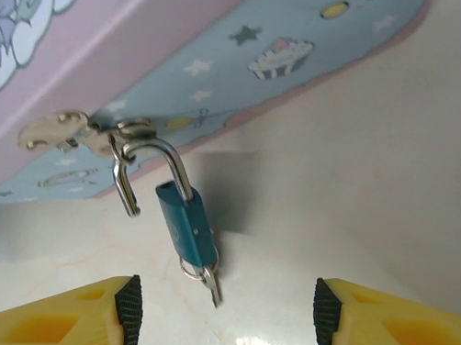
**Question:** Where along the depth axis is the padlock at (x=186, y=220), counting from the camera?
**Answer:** I'd estimate 11.5 centimeters.

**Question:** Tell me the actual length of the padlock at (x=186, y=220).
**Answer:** Somewhere around 3.1 centimeters.

